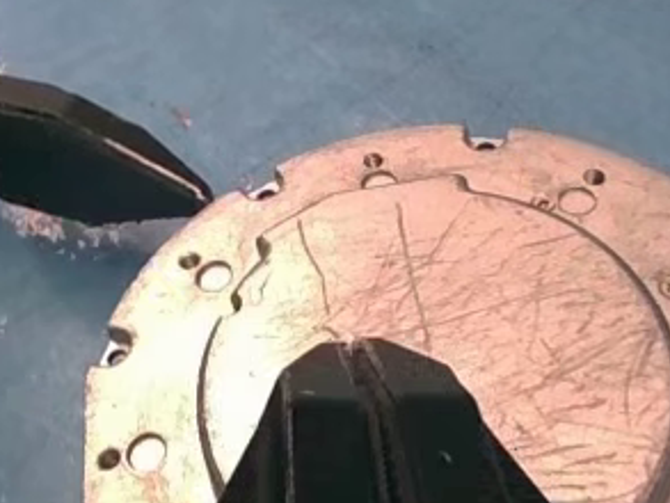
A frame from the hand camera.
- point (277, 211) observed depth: 5.2 inches
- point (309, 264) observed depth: 4.8 inches
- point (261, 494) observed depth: 2.8 inches
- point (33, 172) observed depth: 6.8 inches
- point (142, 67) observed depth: 8.5 inches
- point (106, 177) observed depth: 6.5 inches
